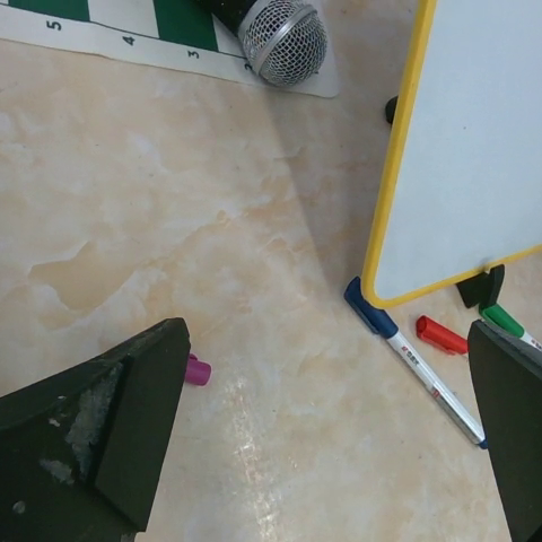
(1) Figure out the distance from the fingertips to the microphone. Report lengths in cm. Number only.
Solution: 20.3
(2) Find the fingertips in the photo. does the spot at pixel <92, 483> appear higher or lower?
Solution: lower
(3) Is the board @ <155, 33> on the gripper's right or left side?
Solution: left
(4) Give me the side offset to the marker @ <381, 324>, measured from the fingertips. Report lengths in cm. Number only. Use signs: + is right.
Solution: +3.4
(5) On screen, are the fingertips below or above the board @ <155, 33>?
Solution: below
